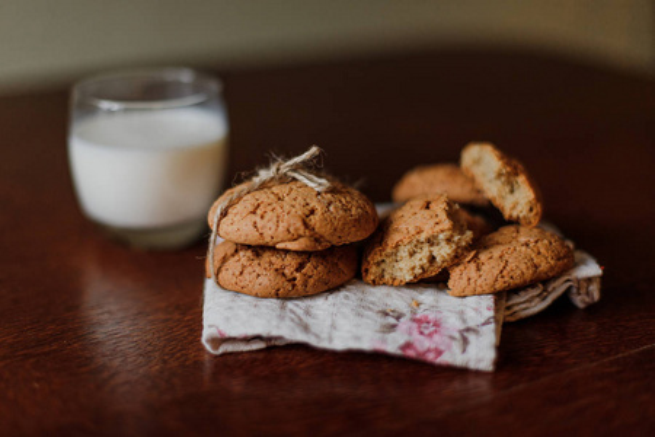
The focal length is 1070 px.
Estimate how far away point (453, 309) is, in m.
0.433
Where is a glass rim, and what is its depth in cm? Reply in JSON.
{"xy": [149, 75], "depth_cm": 56.8}
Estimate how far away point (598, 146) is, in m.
0.680
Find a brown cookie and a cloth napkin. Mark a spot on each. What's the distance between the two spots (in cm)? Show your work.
Brown cookie: pixel (297, 217), depth ≈ 42.8 cm
Cloth napkin: pixel (389, 318), depth ≈ 42.9 cm
Difference across the image ≈ 5.4 cm
Depth difference = 42.9 - 42.8 = 0.1 cm
Straight-line distance = sqrt(difference across the image^2 + depth difference^2) = sqrt(5.4^2 + 0.1^2) = 5.4 cm
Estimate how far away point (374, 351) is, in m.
0.416
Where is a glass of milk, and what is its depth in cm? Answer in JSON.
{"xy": [149, 153], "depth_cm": 51.8}
